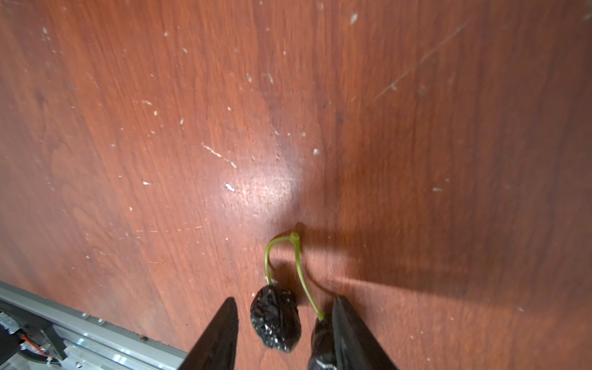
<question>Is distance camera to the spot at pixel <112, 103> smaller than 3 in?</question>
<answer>No.</answer>
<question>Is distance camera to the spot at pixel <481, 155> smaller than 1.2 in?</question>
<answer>No.</answer>
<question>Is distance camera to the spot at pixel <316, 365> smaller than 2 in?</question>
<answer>No.</answer>
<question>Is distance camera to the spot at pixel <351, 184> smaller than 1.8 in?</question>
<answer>No.</answer>
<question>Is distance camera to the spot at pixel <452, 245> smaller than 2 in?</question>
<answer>No.</answer>
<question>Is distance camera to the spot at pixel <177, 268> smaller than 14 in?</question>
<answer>Yes.</answer>
